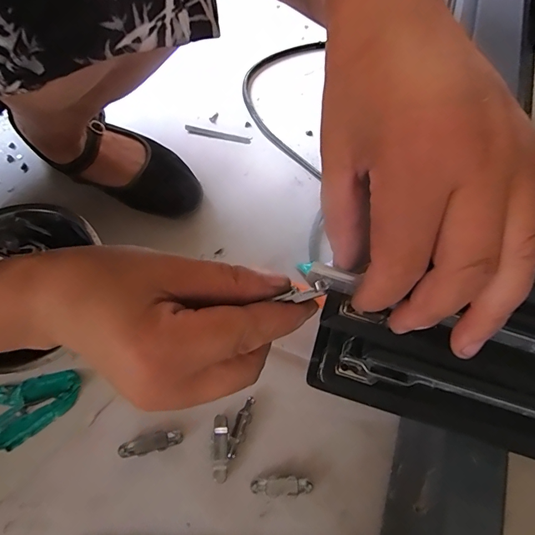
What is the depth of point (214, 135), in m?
0.544
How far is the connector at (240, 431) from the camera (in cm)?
38.6
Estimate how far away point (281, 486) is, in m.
0.368
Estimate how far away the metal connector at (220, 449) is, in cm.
37.9
